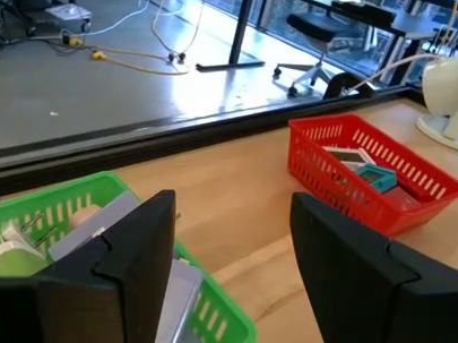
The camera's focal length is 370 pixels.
axial distance tip to the green basket at 2,217:
9.6 centimetres
planar end effector move to the green basket at 2,217:
12.9 centimetres left; 6.3 centimetres down
